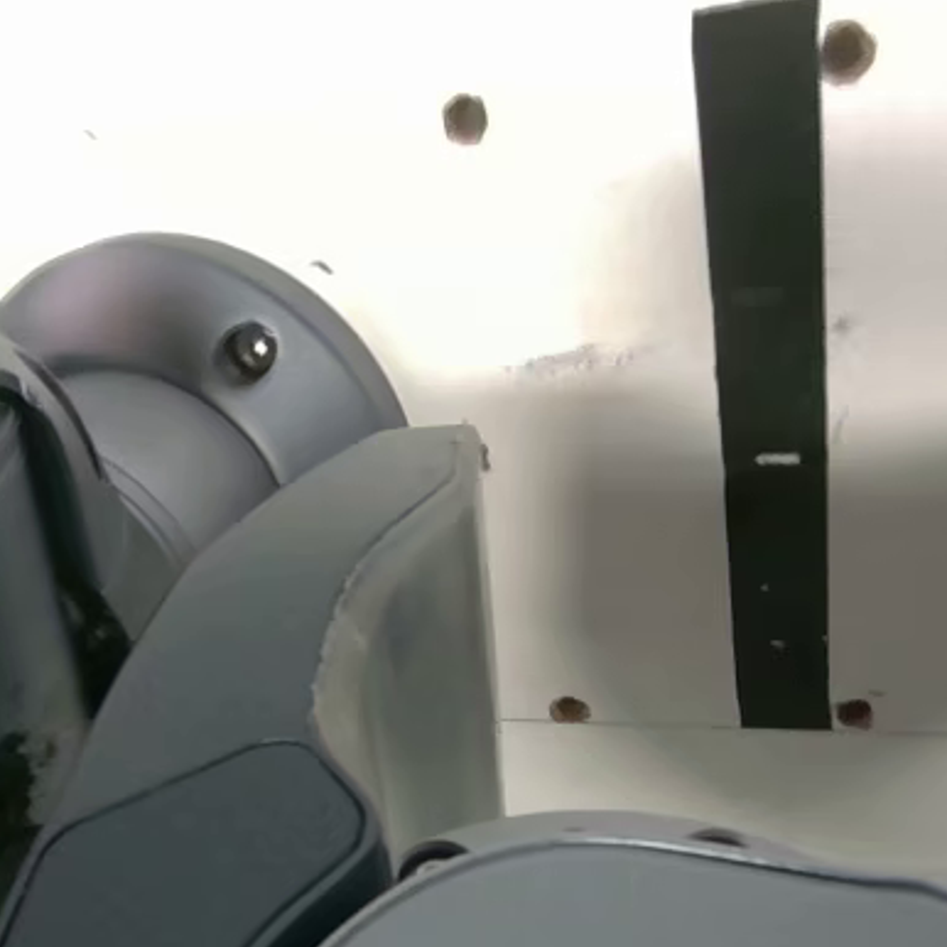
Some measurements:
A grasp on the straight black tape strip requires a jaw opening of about 0.020 m.
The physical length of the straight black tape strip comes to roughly 0.149 m.
